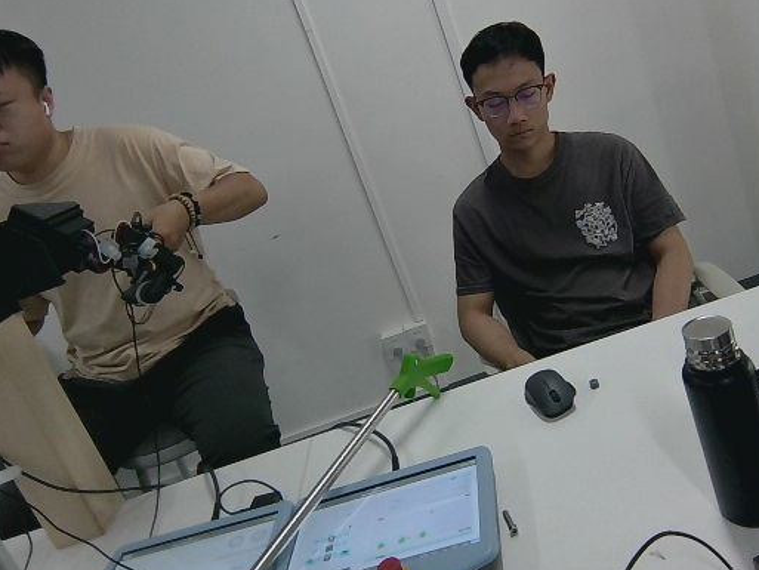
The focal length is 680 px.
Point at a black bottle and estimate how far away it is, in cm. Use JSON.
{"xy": [721, 381], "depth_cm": 67.1}
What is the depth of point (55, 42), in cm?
216.5
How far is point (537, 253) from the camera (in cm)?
152.6
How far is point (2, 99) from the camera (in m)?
1.250
